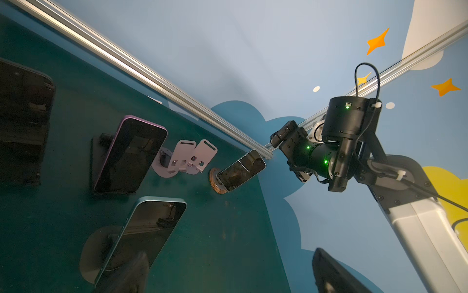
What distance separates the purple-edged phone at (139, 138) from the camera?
Around 25.7 cm.
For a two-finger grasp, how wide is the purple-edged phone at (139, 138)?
6.9 cm wide.
